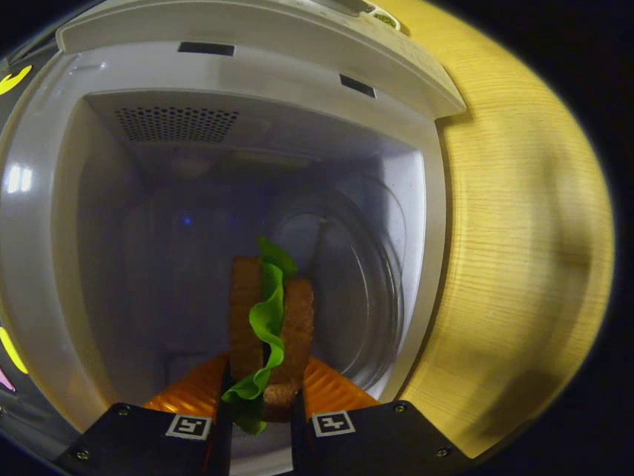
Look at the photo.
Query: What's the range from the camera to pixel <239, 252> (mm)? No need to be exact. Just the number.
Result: 300
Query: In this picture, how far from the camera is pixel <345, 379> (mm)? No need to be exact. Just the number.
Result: 96
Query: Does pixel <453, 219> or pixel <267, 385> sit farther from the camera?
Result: pixel <453, 219>
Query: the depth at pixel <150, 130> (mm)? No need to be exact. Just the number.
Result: 79
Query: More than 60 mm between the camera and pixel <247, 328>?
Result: yep
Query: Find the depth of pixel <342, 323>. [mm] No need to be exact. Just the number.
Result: 195
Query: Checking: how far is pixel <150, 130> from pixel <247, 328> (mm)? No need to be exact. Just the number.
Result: 116
